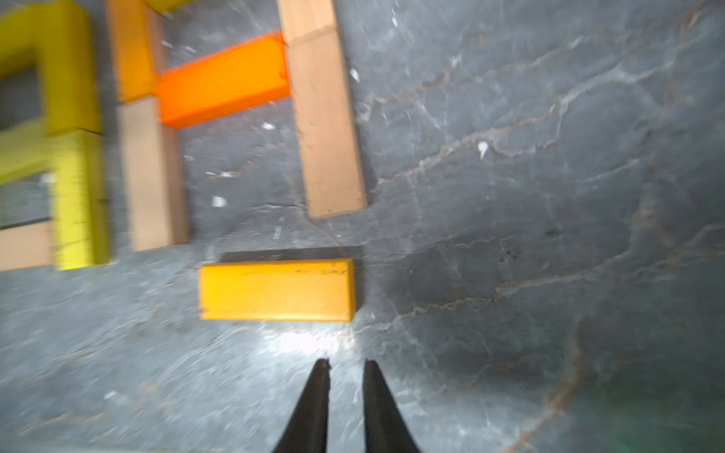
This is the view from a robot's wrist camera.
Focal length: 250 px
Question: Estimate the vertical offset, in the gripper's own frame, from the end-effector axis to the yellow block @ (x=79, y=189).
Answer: Move the gripper 3.1 cm up.

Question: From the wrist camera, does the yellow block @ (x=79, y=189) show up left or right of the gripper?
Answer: That's left.

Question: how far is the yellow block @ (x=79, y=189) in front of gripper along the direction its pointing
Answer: 10.3 cm more.

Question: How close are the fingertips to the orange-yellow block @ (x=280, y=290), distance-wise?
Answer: The gap is 6.1 cm.

